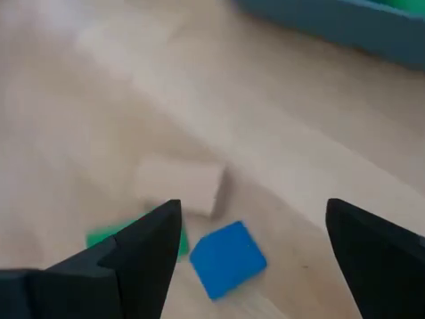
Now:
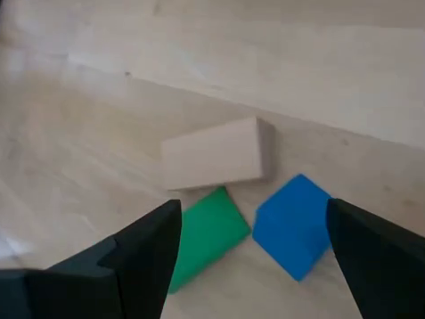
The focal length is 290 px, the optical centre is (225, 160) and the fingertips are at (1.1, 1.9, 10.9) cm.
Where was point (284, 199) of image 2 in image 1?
[222, 237]
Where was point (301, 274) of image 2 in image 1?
[217, 294]
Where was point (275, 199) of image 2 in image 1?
[215, 234]
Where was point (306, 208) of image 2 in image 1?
[235, 249]
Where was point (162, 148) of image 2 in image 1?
[141, 163]
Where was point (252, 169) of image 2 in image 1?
[206, 207]
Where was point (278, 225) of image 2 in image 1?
[211, 256]
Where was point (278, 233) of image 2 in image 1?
[209, 262]
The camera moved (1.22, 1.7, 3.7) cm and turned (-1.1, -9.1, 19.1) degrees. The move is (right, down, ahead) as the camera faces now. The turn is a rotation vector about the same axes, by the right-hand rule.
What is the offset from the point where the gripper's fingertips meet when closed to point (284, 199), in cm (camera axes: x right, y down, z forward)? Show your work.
Same point in image 1: (222, 237)
Lens distortion: small
Corrected for the turn = (222, 237) rotated by (1.1, 9.1, -19.1) degrees = (292, 221)
Parallax in y = 221 - 199 = 22 px
Pixels from centre = 221 - 160 = 61 px
Depth = (focal length · move down - pixels from centre · move ahead) / parallax = (290 · 1.7 - 61 · 3.7) / 22 = (493 - 225.7) / 22 = 267.3 / 22 = 12.2 cm
Right of the camera = (x - centre x) · depth / focal length = (284 - 225) · 12.2 / 290 = 2.5 cm
Down from the camera = (y - centre y) · depth / focal length = (199 - 160) · 12.2 / 290 = 1.6 cm
Offset = (right, down, depth) - fingertips = (2.5, 1.6, 12.2) - (1.1, 1.9, 10.9) = (1.4, -0.3, 1.3) cm
If I closed now, would that point be between the fingertips? maybe
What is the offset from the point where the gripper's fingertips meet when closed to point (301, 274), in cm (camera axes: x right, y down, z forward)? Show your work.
Same point in image 1: (217, 294)
Lens distortion: small
Corrected for the turn = (217, 294) rotated by (1.1, 9.1, -19.1) degrees = (306, 278)
Parallax in x = 306 - 301 = 5 px, too small to triangulate
Depth ≈ 11.8 cm
Right of the camera = (x - centre x) · depth / focal length = (301 - 225) · 11.8 / 290 = 3.1 cm
Down from the camera = (y - centre y) · depth / focal length = (274 - 160) · 11.8 / 290 = 4.6 cm
Offset = (right, down, depth) - fingertips = (3.1, 4.6, 11.8) - (1.1, 1.9, 10.9) = (2.0, 2.7, 0.9) cm
If I closed now, would that point be between the fingertips? no
